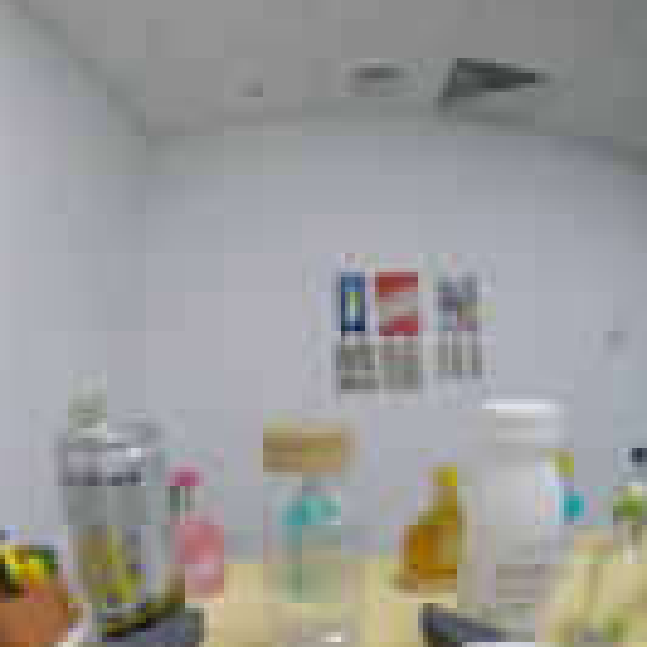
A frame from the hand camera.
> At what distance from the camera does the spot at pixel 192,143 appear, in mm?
2138
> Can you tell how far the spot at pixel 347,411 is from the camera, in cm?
196.3
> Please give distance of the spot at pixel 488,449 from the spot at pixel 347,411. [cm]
182.2
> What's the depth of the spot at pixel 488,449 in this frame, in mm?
176
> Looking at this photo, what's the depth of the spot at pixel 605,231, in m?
2.049
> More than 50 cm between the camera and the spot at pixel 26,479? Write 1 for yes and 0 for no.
1
